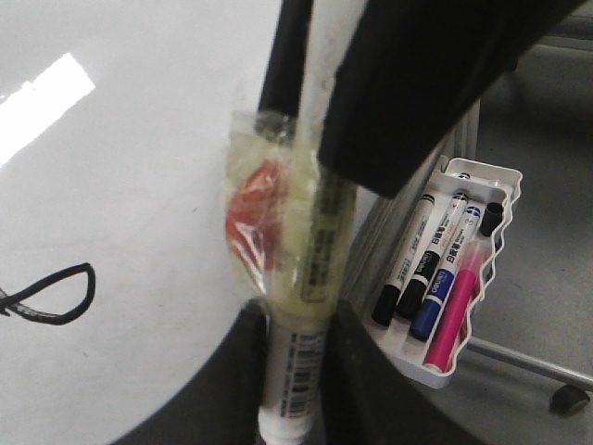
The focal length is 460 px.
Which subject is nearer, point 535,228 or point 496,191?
point 496,191

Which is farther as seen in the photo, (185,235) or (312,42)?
(185,235)

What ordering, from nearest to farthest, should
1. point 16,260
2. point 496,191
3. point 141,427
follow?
point 141,427
point 16,260
point 496,191

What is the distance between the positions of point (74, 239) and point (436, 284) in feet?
0.981

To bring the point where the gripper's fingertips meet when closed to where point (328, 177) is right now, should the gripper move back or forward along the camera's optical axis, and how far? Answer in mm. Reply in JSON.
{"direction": "back", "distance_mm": 27}

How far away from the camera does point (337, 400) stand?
0.087 metres

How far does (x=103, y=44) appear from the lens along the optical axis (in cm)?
20.0

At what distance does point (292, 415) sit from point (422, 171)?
0.583 ft

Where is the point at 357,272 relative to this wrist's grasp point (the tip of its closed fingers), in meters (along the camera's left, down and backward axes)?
(-0.029, -0.001, -0.099)

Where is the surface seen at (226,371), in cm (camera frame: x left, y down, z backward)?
(1.2, 2.9, -8.0)

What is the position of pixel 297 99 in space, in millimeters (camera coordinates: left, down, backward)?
(0, -22, -97)

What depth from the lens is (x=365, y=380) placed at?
0.078 m

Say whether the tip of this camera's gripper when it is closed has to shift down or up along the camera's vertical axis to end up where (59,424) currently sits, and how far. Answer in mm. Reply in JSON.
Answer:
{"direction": "down", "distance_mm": 37}

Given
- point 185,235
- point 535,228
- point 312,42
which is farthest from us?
point 535,228

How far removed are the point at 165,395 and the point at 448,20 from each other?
149mm

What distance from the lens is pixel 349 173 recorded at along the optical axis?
8.7cm

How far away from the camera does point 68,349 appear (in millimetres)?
155

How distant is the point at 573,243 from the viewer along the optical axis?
123.7 centimetres

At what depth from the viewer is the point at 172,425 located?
0.212 feet

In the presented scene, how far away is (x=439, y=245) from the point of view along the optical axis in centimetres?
41.1

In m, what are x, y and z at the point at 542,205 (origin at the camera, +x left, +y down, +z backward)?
(-0.716, 0.004, -1.345)

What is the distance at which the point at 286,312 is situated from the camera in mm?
100

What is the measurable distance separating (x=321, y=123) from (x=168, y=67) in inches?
5.78

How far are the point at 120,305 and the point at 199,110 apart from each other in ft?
0.302

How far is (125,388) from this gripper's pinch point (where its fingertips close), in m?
0.078

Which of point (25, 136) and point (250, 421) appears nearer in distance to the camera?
point (250, 421)

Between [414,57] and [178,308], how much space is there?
0.135m
